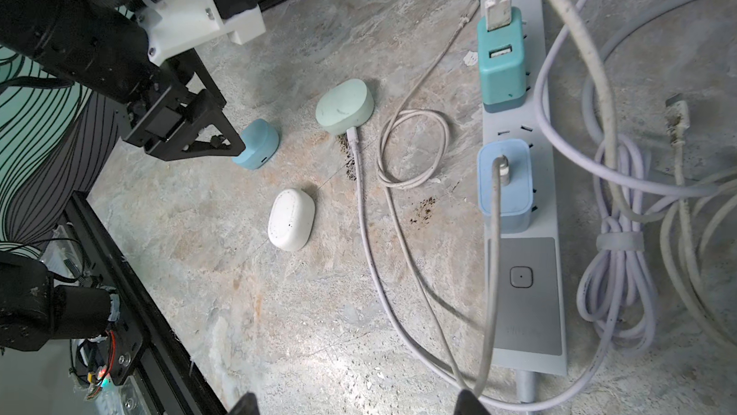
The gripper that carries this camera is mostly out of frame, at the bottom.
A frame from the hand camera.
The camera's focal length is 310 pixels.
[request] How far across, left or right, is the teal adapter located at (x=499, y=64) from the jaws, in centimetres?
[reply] 8.9 to the right
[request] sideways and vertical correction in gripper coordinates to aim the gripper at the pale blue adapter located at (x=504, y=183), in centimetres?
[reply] 8.3 to the right; 3.4 up
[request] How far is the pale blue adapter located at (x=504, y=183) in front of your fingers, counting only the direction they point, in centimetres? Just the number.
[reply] 10.0
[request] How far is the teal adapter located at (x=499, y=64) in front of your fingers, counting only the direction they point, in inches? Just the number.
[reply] 5.8
